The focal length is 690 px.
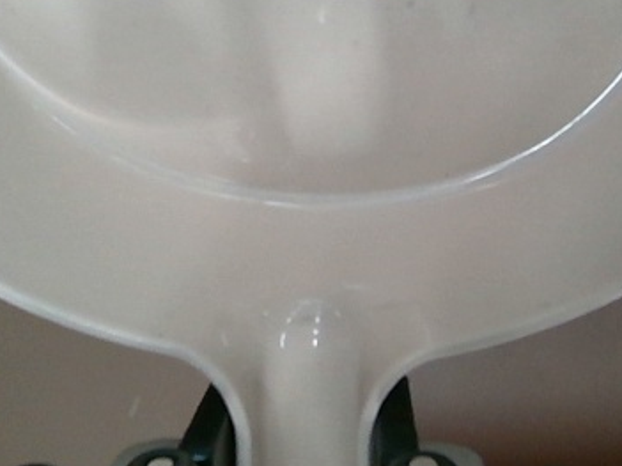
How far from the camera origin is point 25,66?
17.4 centimetres

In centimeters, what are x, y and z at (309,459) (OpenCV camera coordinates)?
(0.0, 4.4, 13.9)

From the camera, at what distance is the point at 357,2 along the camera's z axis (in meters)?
0.173

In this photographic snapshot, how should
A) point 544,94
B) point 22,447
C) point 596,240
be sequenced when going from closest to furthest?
point 596,240, point 544,94, point 22,447

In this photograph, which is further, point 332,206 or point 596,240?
point 332,206

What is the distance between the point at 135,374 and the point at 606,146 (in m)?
0.228

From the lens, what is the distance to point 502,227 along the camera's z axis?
16.9 centimetres

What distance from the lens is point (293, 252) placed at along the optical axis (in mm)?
172

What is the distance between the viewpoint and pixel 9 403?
32.9 cm

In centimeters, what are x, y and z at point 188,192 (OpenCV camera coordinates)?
(-3.2, -1.1, 18.3)

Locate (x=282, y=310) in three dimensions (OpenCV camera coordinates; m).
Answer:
(-0.006, 0.017, 0.158)

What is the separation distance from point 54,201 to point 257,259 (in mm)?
50

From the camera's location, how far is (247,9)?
17.5 cm

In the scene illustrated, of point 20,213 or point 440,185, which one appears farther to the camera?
point 440,185

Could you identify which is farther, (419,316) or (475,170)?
(475,170)

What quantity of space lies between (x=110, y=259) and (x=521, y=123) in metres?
0.110

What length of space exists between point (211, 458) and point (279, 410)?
0.017 meters

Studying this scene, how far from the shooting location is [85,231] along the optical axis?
0.163 meters

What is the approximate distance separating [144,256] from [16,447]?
0.224 m

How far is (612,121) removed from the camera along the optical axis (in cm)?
17.0

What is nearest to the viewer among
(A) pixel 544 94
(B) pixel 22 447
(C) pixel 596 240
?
(C) pixel 596 240

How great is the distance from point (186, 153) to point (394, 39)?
0.206 feet

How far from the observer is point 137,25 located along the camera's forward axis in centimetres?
17.6
